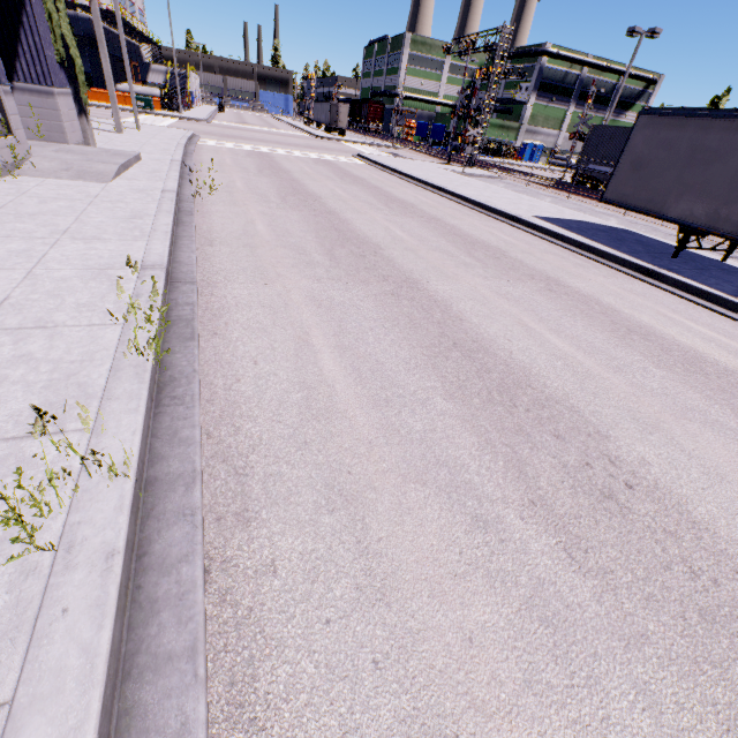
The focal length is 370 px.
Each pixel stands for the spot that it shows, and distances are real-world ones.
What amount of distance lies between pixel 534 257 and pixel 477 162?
35.3 m

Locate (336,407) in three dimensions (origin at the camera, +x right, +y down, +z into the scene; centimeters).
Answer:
(-34, 40, 385)

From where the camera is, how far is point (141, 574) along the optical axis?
2.23 meters

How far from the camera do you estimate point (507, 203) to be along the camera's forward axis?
53.6 ft

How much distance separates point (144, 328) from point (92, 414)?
137 cm

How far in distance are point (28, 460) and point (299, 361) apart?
2538 mm

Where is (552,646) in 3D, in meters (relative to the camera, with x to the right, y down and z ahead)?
(1.13, 1.71, 2.27)

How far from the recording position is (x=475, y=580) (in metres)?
2.54

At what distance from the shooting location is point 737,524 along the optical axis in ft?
10.8

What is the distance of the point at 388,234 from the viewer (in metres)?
10.0

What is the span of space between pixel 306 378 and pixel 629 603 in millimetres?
3356

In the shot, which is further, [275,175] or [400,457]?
[275,175]

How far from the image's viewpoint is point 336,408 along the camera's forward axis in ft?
12.6

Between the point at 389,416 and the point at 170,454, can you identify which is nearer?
the point at 170,454

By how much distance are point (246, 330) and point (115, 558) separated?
3.23 metres

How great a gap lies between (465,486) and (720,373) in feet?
17.6

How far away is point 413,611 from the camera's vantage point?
2328mm

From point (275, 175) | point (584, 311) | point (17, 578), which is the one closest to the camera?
point (17, 578)

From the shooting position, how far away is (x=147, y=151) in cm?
1466

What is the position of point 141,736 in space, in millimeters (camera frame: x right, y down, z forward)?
(-1036, 1671, 1679)

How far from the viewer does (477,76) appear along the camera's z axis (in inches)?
1706

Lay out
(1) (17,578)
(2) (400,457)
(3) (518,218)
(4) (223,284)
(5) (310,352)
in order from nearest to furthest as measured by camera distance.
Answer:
(1) (17,578)
(2) (400,457)
(5) (310,352)
(4) (223,284)
(3) (518,218)
